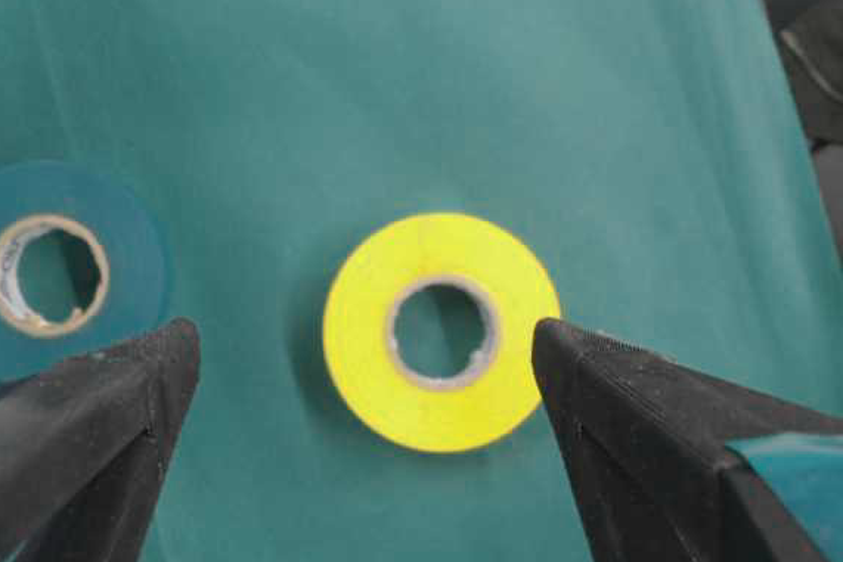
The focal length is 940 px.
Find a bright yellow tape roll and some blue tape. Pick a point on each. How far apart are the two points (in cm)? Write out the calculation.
Bright yellow tape roll: pixel (451, 415), depth ~ 29.8 cm
Blue tape: pixel (21, 191), depth ~ 29.7 cm
Difference across the image ~ 15.4 cm
Depth difference = 29.8 - 29.7 = 0.1 cm
Distance = sqrt(difference across the image**2 + depth difference**2) = sqrt(15.4**2 + 0.1**2) = 15.4 cm
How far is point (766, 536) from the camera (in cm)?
8.9
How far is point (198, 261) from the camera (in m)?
0.315
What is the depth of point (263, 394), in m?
0.316
